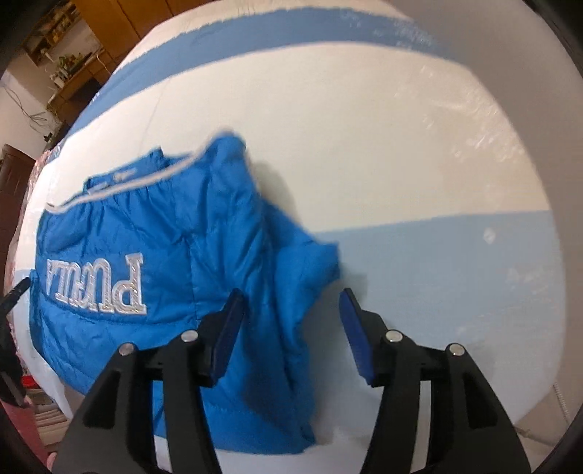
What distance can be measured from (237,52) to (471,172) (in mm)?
422

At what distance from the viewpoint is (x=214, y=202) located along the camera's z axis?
15.9 centimetres

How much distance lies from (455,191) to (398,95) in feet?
0.51

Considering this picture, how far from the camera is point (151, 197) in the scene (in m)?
0.17

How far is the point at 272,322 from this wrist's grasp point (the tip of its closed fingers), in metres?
0.02

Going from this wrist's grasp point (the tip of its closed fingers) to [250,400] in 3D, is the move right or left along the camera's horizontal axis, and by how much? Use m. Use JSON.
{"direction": "left", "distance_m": 0.027}

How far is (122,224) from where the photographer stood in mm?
165

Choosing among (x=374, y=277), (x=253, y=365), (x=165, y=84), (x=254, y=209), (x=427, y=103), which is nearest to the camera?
(x=253, y=365)

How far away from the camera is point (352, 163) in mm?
214

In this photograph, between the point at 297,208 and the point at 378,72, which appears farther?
the point at 378,72

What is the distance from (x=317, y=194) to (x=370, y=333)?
0.15m

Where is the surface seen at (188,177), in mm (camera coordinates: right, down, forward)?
(-83, -50, 162)

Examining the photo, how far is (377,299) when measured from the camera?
0.18 meters

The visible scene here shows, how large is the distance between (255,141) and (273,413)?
0.26 meters

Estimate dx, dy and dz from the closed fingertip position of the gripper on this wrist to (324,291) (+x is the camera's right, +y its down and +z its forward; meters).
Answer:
(0.028, 0.008, 0.059)

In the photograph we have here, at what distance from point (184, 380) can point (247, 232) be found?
10.7 cm

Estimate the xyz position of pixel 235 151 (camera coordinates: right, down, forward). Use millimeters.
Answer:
(-45, -71, 166)

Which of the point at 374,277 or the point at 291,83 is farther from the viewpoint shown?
the point at 291,83

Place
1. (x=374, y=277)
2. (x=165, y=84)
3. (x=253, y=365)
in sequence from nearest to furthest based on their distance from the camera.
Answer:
(x=253, y=365)
(x=374, y=277)
(x=165, y=84)

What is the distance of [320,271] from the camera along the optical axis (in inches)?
5.87

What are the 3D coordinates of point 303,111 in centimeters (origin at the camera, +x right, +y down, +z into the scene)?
(1.4, -15.5, 23.7)

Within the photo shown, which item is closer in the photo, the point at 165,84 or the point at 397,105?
the point at 397,105

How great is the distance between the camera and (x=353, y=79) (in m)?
0.25

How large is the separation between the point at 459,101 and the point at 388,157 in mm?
212

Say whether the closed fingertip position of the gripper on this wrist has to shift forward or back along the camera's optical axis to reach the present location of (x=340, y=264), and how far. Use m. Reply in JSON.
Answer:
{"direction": "forward", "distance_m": 0.063}

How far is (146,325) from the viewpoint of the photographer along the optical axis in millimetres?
145

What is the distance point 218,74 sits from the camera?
276 mm
